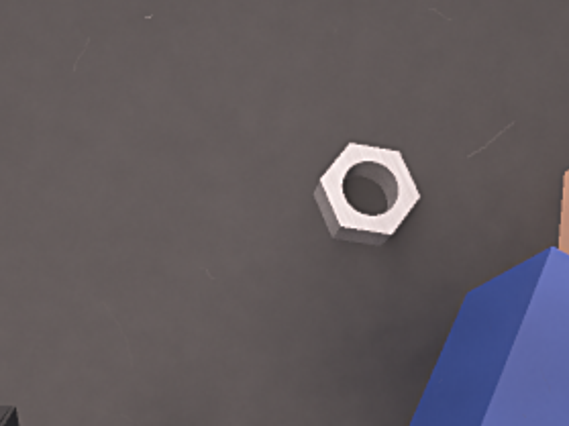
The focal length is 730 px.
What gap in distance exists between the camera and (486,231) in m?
0.225

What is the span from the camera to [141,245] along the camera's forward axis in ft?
0.694

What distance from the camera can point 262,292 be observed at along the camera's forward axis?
0.211 m

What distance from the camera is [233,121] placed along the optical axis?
22.6 cm

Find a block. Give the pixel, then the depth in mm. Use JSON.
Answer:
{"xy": [563, 414], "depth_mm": 153}

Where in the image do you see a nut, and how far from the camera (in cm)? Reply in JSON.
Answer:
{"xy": [380, 174], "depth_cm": 21.9}
